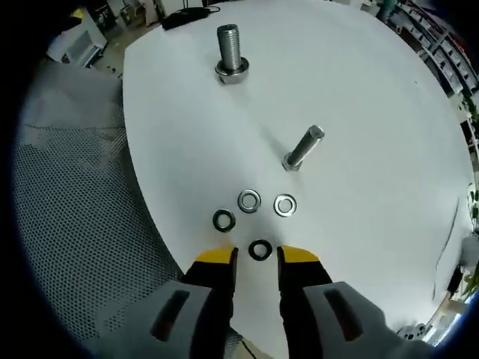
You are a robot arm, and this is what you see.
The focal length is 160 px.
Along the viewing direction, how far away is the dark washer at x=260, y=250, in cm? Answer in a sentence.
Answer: The estimated depth of the dark washer at x=260, y=250 from the camera is 12.2 cm.
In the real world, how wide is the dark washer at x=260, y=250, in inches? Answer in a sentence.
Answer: The width of the dark washer at x=260, y=250 is 0.8 in.
